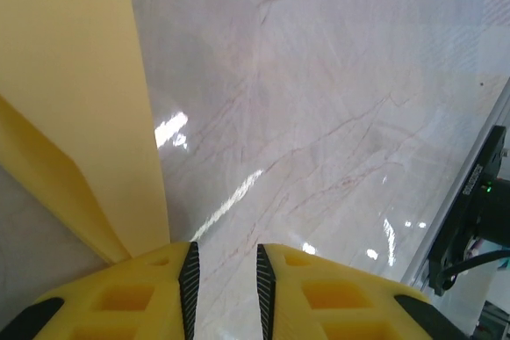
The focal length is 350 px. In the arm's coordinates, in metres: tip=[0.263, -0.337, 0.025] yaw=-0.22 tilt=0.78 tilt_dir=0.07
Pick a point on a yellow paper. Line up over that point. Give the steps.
Yellow paper: at (42, 30)
Going straight down, the gripper lands at: (204, 246)
Gap right in the picture: about -0.037 m
Gap up in the picture: about 0.059 m
Picture right, in the arm's axes = (cos(yaw), sin(yaw)) = (cos(-0.22), sin(-0.22)) = (0.976, -0.218)
Picture up, in the arm's axes = (-sin(yaw), cos(yaw)) = (0.218, 0.976)
Move = gap right * picture right + gap up * picture up = -0.037 * (0.976, -0.218) + 0.059 * (0.218, 0.976) = (-0.023, 0.066) m
New position = tip + move = (0.263, -0.337) + (-0.023, 0.066) = (0.240, -0.271) m
Distance to move = sqrt((-0.023)^2 + 0.066^2) = 0.070 m
Already lined up (within 0.02 m)? 0.070 >= 0.02, so no
